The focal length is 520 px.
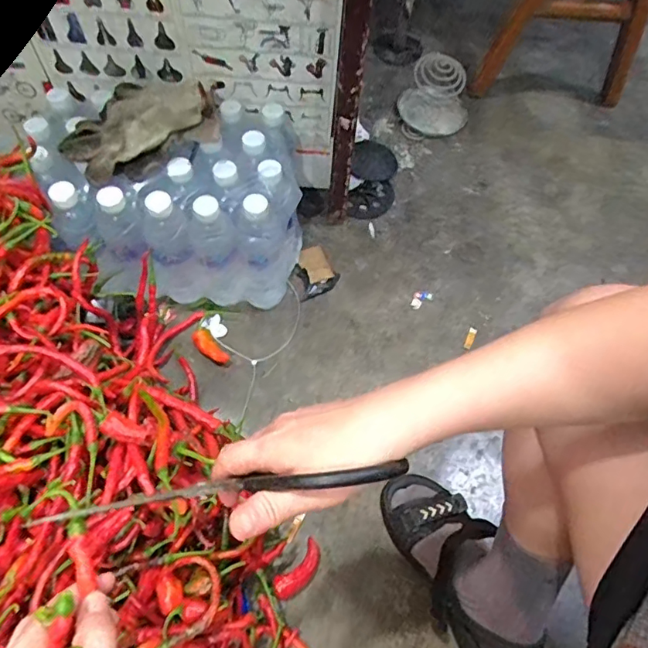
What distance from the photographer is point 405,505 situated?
0.654 metres

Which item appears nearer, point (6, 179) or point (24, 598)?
point (24, 598)

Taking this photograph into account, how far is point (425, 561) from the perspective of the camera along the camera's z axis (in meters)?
0.621

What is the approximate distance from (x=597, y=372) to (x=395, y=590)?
47.8 cm

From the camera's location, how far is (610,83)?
1.124 m

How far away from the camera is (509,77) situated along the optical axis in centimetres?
115.2

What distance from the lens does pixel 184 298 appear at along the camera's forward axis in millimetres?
817

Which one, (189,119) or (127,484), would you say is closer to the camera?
(127,484)

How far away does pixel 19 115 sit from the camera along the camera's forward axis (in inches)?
31.52

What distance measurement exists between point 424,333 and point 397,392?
0.523m

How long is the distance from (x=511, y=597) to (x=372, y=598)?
0.194 meters

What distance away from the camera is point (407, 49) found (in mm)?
1071

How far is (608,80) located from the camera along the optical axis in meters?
1.115

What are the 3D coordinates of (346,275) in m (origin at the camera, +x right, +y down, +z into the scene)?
(0.038, -0.080, 0.860)

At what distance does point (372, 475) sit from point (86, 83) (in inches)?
28.46

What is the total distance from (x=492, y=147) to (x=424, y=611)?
2.682ft

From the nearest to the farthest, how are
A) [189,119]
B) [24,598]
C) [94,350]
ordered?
[24,598]
[94,350]
[189,119]

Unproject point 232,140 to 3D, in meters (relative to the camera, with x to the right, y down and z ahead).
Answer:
(-0.129, -0.259, 0.730)

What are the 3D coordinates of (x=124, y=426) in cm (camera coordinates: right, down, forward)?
(-19.8, 10.2, 51.4)

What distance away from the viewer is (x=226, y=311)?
0.824 m

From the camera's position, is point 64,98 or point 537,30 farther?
point 537,30

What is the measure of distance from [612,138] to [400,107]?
18.34 inches

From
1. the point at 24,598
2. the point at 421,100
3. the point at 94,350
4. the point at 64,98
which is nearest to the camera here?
the point at 24,598
